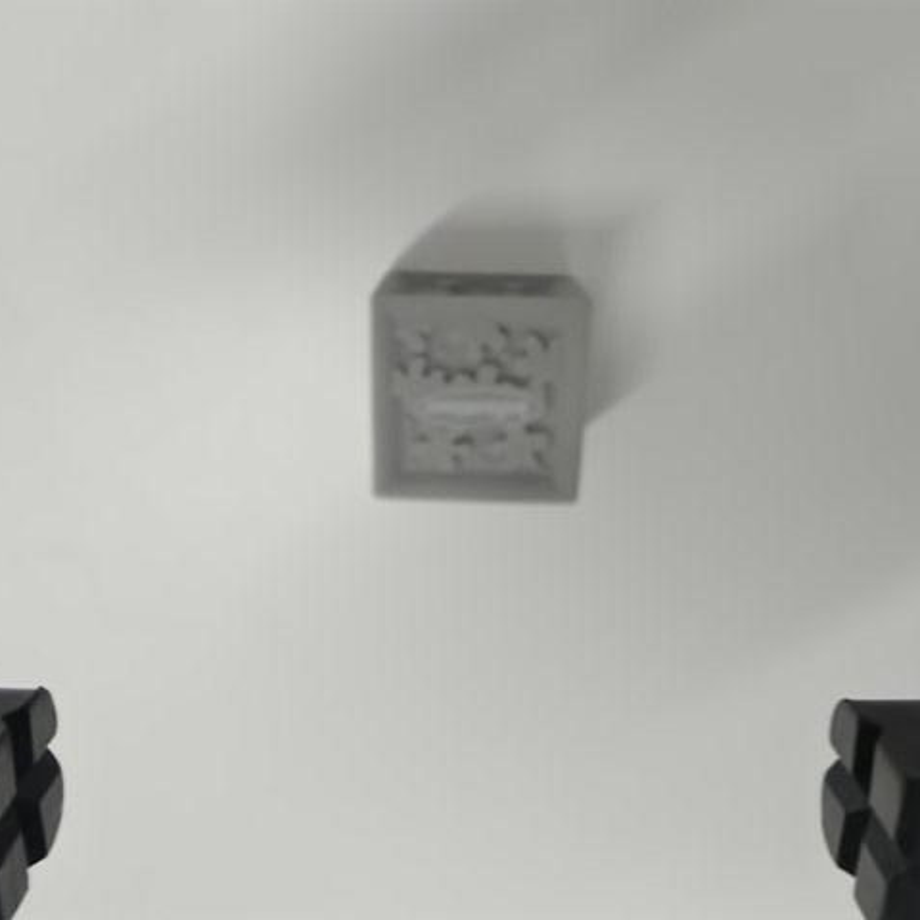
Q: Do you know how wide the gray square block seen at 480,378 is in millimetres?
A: 53
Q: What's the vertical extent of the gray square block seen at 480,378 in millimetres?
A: 51
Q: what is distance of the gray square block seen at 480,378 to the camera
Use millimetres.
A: 248
